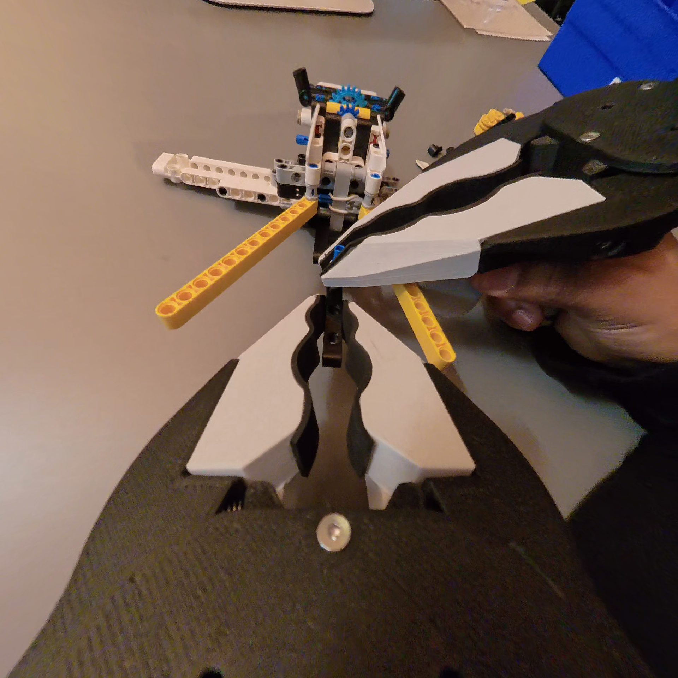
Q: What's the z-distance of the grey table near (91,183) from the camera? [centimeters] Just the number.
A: 17.5
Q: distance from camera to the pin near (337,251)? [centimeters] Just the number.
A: 12.9
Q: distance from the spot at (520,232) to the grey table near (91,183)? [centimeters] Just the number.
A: 23.5
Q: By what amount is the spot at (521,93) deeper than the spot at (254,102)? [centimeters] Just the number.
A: 13.8
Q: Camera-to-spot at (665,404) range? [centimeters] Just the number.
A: 18.8
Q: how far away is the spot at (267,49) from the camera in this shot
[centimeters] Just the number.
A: 27.3
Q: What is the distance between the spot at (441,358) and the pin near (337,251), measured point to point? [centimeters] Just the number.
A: 6.5
